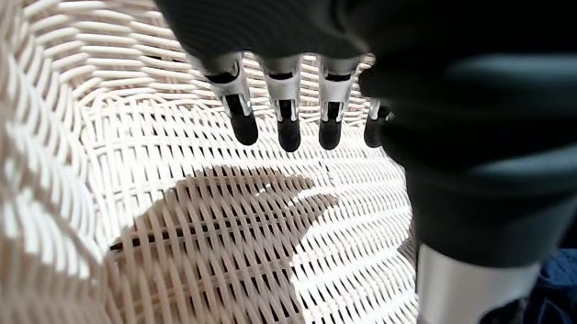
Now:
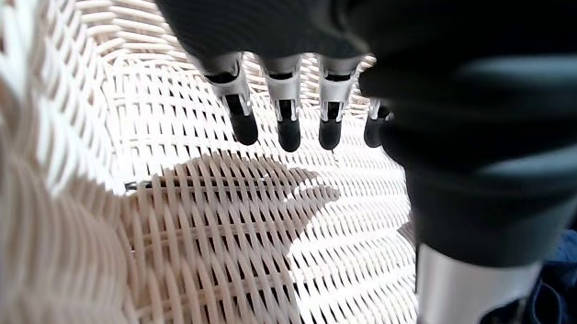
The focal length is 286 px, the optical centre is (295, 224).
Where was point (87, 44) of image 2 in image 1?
[61, 93]
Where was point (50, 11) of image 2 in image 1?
[11, 82]
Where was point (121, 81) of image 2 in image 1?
[101, 125]
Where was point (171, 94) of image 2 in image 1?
[154, 131]
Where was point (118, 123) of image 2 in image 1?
[100, 175]
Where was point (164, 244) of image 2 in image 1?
[156, 308]
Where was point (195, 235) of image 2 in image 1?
[188, 292]
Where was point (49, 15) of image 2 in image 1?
[10, 88]
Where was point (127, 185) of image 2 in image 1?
[114, 247]
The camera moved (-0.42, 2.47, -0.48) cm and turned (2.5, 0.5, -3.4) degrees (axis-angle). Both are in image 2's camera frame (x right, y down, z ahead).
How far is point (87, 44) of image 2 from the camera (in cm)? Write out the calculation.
Same point in image 1: (61, 93)
Lens distortion: small
Corrected for the turn = (61, 93) rotated by (-2.5, -0.5, 3.4) degrees = (69, 94)
Parallax in y = 94 - 44 = 50 px
Pixels from centre = 94 - 224 = -130 px
Depth = (focal length * move down - pixels from centre * move ahead) / parallax = (286 * 2.47 - (-130) * (-0.48)) / 50 = (706.42 - 62.4) / 50 = 644.02 / 50 = 12.9 cm
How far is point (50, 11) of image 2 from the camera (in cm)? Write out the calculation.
Same point in image 1: (11, 82)
Lens distortion: small
Corrected for the turn = (11, 82) rotated by (-2.5, -0.5, 3.4) degrees = (21, 80)
Parallax in y = 80 - 11 = 69 px
Pixels from centre = 80 - 224 = -144 px
Depth = (focal length * move down - pixels from centre * move ahead) / parallax = (286 * 2.47 - (-144) * (-0.48)) / 69 = (706.42 - 69.12) / 69 = 637.3 / 69 = 9.2 cm
